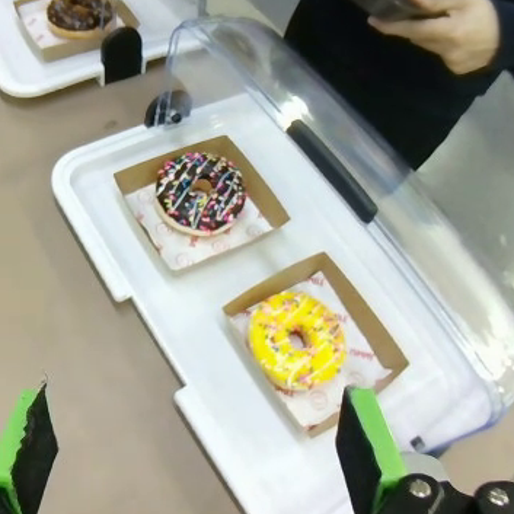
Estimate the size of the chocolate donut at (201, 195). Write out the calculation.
True span ≈ 9.0 cm
Edges: (156, 194), (245, 194)
Span in pixels = 245 − 156 = 89 px
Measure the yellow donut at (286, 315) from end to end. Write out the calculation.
True span ≈ 8.9 cm
Edges: (275, 295), (319, 383)
Span in pixels = √((319 − 275)² + (383 − 295)²) = 98 px
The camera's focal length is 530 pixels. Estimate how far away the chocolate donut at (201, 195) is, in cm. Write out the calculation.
Depth = focal length × true span ÷ span in pixels = 530 × 9.0 ÷ 89 = 53.6 cm
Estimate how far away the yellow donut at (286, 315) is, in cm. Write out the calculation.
Depth = focal length × true span ÷ span in pixels = 530 × 8.9 ÷ 98 = 48.1 cm
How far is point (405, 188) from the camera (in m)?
0.375
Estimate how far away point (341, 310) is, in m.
0.499
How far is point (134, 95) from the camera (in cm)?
63.9
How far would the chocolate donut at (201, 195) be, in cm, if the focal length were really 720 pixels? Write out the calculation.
Depth = focal length × true span ÷ span in pixels = 720 × 9.0 ÷ 89 = 72.8 cm
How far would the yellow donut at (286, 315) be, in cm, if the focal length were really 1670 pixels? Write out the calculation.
Depth = focal length × true span ÷ span in pixels = 1670 × 8.9 ÷ 98 = 151.7 cm
